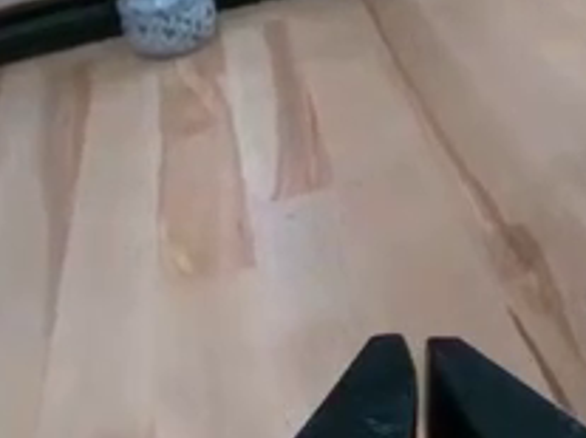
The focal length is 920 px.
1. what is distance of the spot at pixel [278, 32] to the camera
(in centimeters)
Its depth is about 60.8 cm.
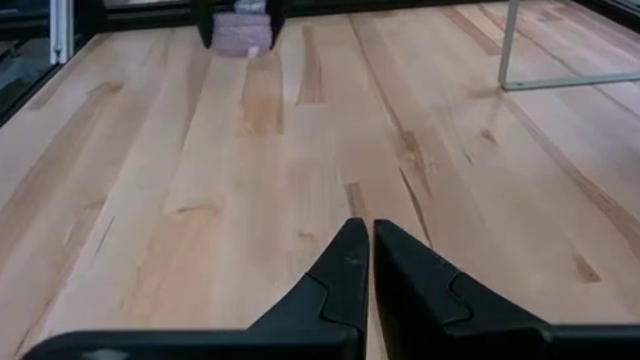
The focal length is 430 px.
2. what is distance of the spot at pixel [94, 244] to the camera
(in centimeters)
Its depth is about 28.5 cm.
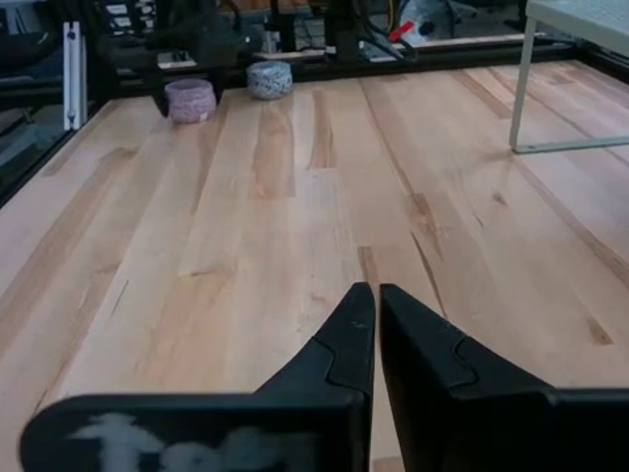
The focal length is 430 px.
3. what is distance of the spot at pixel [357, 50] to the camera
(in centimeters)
Its depth is about 63.5 cm.
